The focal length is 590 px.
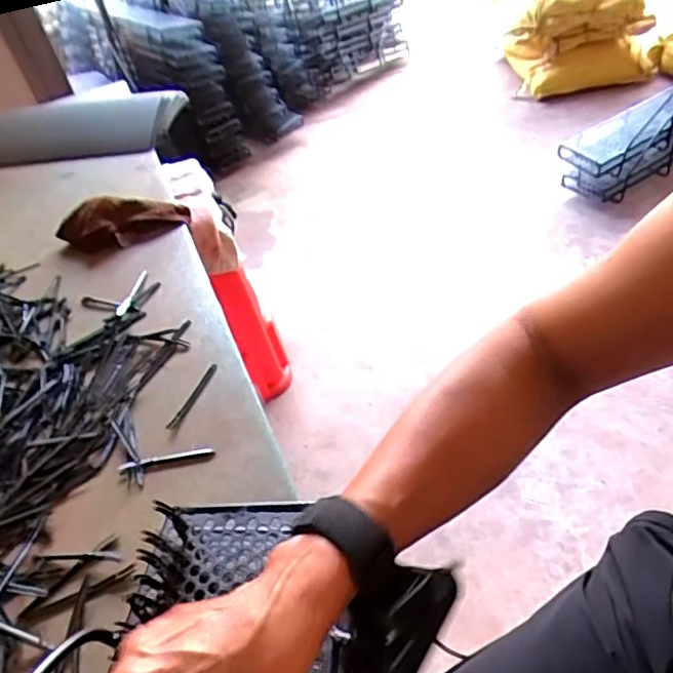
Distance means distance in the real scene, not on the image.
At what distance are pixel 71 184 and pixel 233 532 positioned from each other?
76.2 centimetres

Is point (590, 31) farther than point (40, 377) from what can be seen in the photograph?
Yes

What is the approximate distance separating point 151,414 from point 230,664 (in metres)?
0.39

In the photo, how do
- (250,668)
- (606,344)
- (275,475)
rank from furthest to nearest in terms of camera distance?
(275,475)
(606,344)
(250,668)

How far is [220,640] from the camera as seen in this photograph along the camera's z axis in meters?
0.25

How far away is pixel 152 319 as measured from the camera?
718 millimetres

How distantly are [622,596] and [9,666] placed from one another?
1.555 ft

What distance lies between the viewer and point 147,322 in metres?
0.71

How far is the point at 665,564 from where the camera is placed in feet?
1.44

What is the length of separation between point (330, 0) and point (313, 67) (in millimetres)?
190

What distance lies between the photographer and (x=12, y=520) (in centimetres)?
53.9

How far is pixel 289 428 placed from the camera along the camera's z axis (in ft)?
4.09

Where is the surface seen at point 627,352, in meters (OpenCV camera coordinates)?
(0.156, 0.009, 0.313)

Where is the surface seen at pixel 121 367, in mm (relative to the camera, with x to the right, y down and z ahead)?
(-241, 35, 656)

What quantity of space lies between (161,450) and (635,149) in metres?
1.54

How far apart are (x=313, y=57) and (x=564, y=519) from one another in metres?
1.50

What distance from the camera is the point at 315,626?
0.857ft

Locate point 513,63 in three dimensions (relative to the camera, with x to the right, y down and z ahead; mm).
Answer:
(539, -833, 1783)

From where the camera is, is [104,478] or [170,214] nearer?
[104,478]

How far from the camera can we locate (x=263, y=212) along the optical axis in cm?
169.2

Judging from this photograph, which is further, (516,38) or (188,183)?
(516,38)

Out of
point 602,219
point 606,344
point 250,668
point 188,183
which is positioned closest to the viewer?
point 250,668

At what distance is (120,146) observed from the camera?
102.7cm
